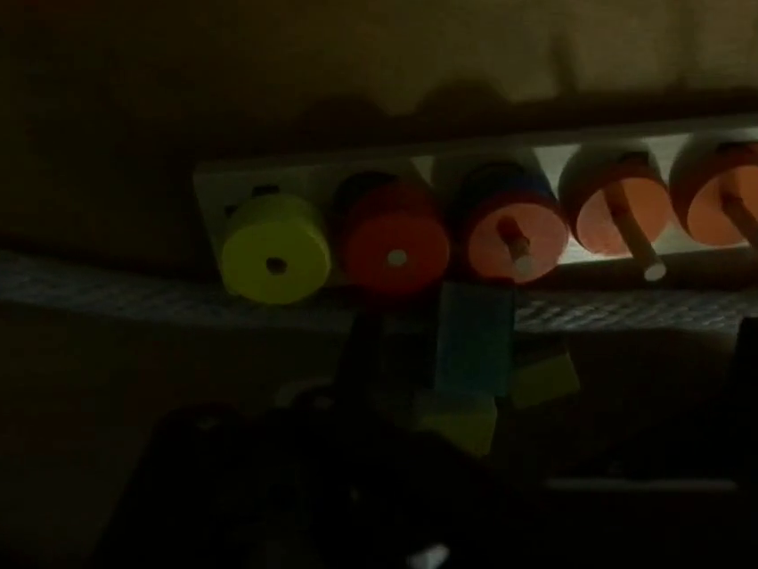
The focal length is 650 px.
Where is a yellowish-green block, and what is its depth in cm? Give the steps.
Location: (455, 416)
Edge pixels: (415, 420), (494, 428)
Size in pixels = sqrt((494 - 415)^2 + (428 - 420)^2) = 79 px
Actual size: about 3.3 cm
Depth = focal length * actual size / size in pixels = 650 * 3.3 / 79 = 27.2 cm
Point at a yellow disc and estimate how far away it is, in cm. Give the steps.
Location: (277, 249)
Edge pixels: (275, 194), (275, 303)
Size in pixels = 303 - 194 = 109 px
Actual size: about 3.9 cm
Depth = focal length * actual size / size in pixels = 650 * 3.9 / 109 = 23.3 cm
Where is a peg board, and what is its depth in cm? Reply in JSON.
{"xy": [569, 155], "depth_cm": 22.9}
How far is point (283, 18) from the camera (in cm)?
20.3
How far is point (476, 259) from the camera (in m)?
0.226
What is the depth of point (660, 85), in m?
0.230
